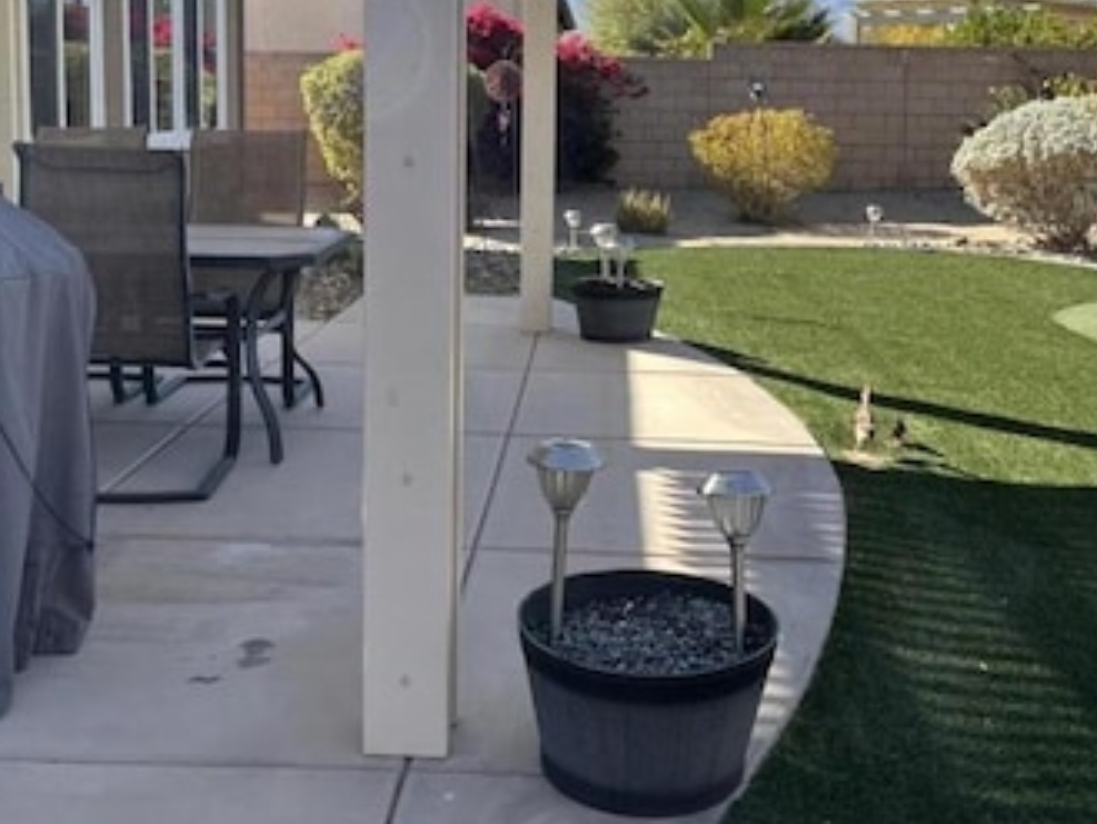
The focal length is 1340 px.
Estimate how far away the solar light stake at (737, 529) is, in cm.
253.1
